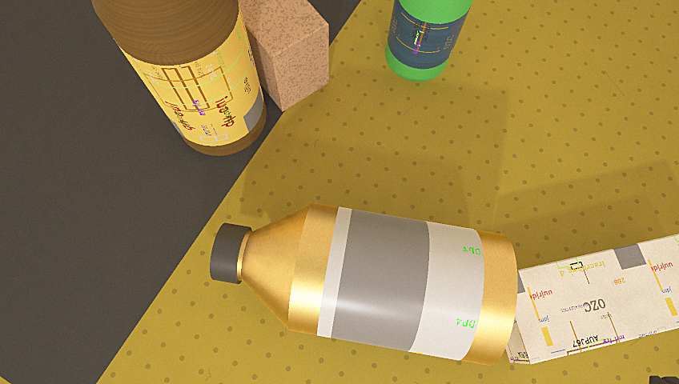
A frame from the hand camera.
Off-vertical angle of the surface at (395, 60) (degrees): 1 degree
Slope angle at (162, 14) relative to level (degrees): 64 degrees
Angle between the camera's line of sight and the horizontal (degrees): 71 degrees
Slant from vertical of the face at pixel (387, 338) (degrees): 26 degrees
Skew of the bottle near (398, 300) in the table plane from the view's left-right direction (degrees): 9 degrees
